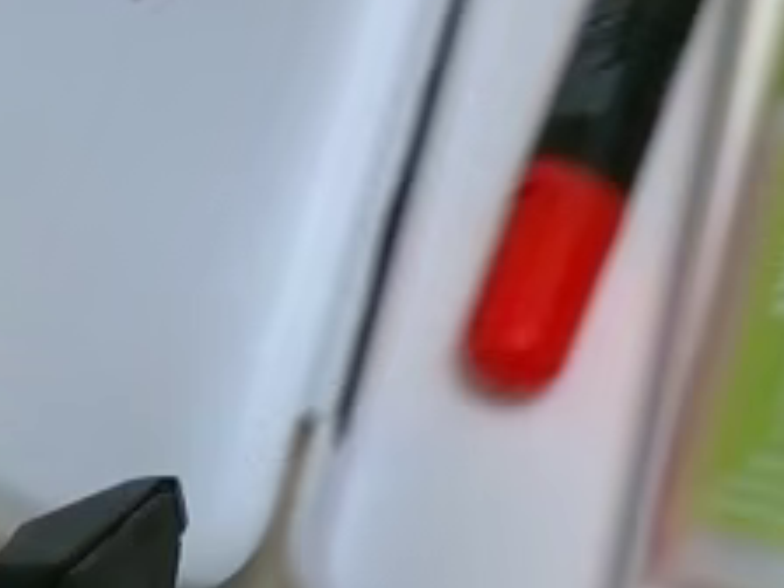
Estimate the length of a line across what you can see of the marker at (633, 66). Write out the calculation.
Actual size ≈ 1.5 cm
Opposite edges: (576, 44), (667, 80)
Size in pixels = √((667 - 576)² + (80 - 44)²) = 98 px
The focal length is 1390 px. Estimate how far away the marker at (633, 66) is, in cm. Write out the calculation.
Distance from the camera = focal length · actual size / size in pixels = 1390 · 1.5 / 98 = 21.3 cm
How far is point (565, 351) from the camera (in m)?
0.194
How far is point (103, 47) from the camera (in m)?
0.168
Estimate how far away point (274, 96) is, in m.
0.195
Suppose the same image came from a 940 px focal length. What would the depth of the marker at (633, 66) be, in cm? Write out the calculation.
Distance from the camera = focal length · actual size / size in pixels = 940 · 1.5 / 98 = 14.4 cm
